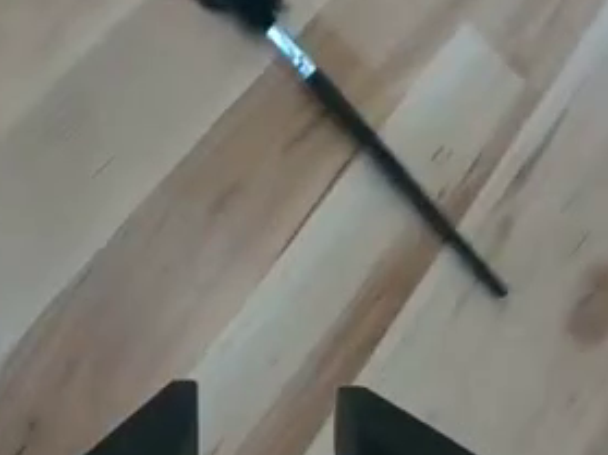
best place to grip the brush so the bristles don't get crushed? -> By its handle
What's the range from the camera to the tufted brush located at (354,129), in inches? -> approximately 9.9 in
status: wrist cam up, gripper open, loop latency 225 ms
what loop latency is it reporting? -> 225 ms
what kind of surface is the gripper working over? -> It's a light wood surface made of planks with visible grain.
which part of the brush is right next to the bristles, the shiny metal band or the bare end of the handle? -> The shiny metal band
